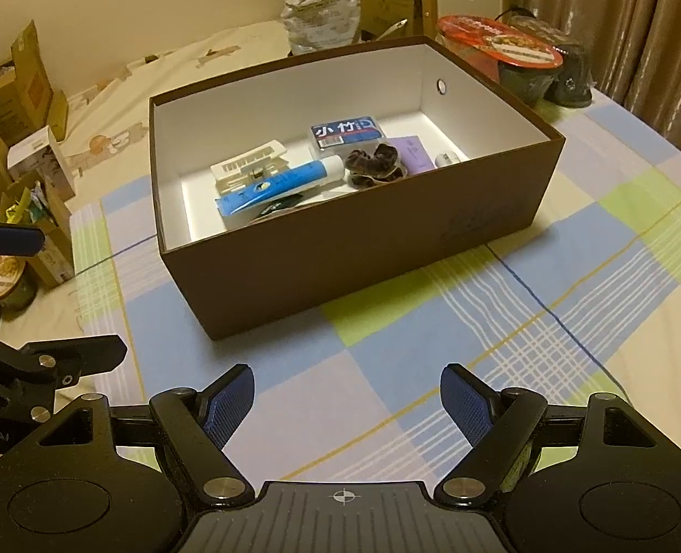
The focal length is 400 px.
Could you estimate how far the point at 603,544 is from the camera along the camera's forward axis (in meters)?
0.038

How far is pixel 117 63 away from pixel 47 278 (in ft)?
3.733

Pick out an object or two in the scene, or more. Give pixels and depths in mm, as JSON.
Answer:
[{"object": "blue-labelled case", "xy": [347, 132], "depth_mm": 453}, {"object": "blue tube", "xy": [278, 187], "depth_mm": 410}, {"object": "red-lidded bowl", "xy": [503, 42], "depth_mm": 481}, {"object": "brown box", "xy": [366, 244], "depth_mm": 315}, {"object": "dark scrunchie", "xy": [377, 162], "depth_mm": 418}, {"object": "white clip", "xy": [248, 164], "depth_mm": 429}]

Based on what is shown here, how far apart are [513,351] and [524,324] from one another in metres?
0.030

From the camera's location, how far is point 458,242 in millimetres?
365

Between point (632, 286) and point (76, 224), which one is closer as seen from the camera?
point (632, 286)

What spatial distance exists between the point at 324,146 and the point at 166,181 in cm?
18.0

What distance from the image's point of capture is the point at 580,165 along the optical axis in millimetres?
455

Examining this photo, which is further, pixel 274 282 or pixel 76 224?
pixel 76 224

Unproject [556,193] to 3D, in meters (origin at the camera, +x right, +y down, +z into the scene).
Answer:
(0.255, -0.097, 0.426)

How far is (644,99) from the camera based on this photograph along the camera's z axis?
1.128 metres

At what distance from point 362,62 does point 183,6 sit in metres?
1.395

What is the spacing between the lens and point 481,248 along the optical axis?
1.264 ft

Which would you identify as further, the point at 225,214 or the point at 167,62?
the point at 167,62

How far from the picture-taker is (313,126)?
46.4cm

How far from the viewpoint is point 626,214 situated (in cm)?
40.2

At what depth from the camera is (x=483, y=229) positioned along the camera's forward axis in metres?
0.364

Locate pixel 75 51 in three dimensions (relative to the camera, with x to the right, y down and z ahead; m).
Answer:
(-1.070, -0.906, 1.194)
